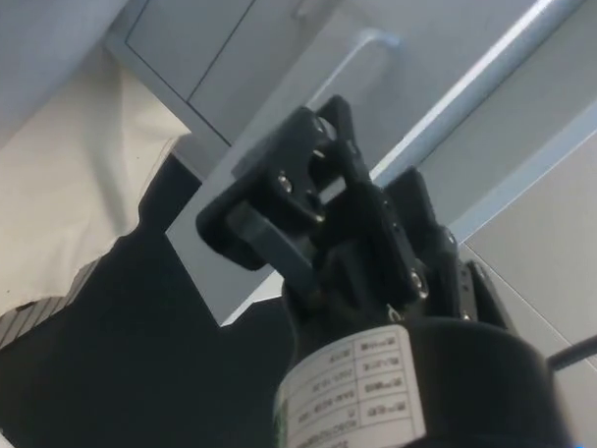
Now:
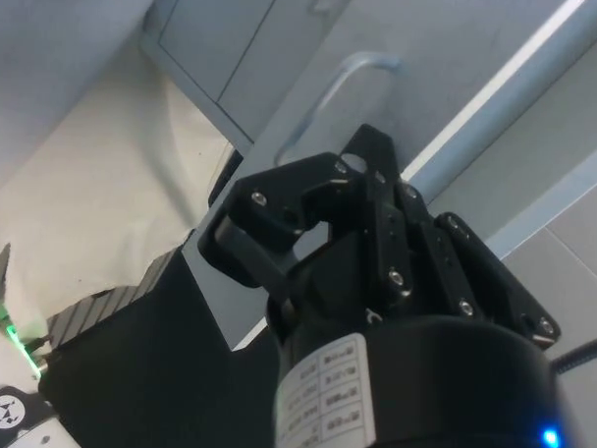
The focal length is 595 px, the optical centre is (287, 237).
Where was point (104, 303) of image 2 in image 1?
[26, 316]
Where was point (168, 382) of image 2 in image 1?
[95, 396]
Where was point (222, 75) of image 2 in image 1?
[194, 75]
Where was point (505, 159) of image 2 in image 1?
[467, 153]
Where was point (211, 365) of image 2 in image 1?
[139, 376]
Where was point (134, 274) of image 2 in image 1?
[62, 284]
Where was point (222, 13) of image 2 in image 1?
[196, 15]
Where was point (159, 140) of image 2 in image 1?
[108, 142]
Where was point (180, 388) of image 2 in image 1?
[107, 402]
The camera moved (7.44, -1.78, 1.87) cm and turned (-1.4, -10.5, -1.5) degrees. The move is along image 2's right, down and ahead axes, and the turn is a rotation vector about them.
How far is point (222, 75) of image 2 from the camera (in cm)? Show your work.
Match in image 1: (194, 75)
Lens distortion: small
With the camera's turn undone = (194, 75) rotated by (1.4, 10.5, 1.5) degrees = (308, 60)
Parallax in x = 308 - 222 = 86 px
Pixels from centre = 308 - 287 = 21 px
Depth = (focal length * move right - pixels from centre * move ahead) / parallax = (595 * 7.44 - 21 * 1.87) / 86 = (4426.8 - 39.27) / 86 = 4387.53 / 86 = 51.0 cm
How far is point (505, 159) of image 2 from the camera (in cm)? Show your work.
Match in image 1: (467, 153)
Lens distortion: small
With the camera's turn undone = (467, 153) rotated by (1.4, 10.5, 1.5) degrees = (598, 138)
Parallax in x = 598 - 505 = 93 px
Pixels from centre = 598 - 287 = 311 px
Depth = (focal length * move right - pixels from centre * move ahead) / parallax = (595 * 7.44 - 311 * 1.87) / 93 = (4426.8 - 581.57) / 93 = 3845.23 / 93 = 41.3 cm
